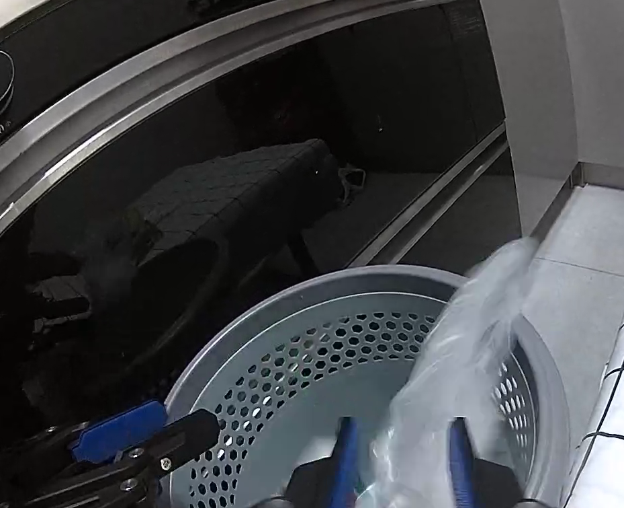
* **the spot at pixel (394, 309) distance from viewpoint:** 12.3 in
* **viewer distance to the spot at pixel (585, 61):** 34.3 in
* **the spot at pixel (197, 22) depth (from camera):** 12.0 in
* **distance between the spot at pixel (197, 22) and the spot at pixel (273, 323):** 10.5 in
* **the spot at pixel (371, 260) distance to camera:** 19.5 in
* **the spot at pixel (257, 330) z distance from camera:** 12.9 in
